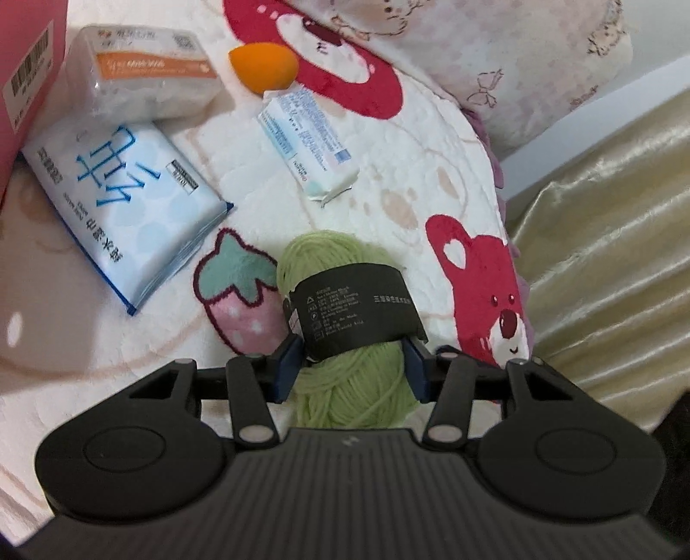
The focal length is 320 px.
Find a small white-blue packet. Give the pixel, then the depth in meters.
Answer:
(308, 143), 0.210 meters

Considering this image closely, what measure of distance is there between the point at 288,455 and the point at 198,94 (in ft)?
0.624

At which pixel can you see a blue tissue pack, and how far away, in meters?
(125, 210), 0.135 meters

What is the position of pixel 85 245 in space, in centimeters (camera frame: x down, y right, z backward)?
(-1.1, -13.0, -12.0)

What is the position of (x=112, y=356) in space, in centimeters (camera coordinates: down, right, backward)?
(4.4, -11.8, -12.5)

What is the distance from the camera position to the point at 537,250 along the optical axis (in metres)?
0.665

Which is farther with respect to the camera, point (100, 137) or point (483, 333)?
point (483, 333)

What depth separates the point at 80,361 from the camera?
0.368 ft

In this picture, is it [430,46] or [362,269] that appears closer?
[362,269]

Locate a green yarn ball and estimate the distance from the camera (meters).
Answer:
(352, 378), 0.131 meters

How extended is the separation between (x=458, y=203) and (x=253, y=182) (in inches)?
9.45

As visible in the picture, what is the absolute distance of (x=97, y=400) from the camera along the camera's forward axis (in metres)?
0.113

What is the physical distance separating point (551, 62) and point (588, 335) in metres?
0.598

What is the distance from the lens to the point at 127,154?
13.6 cm

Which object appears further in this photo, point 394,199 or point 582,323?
point 582,323

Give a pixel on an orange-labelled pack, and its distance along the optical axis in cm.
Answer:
[146,74], 11.7 cm

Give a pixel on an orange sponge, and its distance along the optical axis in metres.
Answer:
(264, 69), 0.189 metres

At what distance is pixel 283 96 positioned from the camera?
8.00 inches

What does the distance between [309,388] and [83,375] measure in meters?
0.116

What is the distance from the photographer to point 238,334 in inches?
6.82

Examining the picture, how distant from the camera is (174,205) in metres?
0.152

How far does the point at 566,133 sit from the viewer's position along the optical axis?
659mm
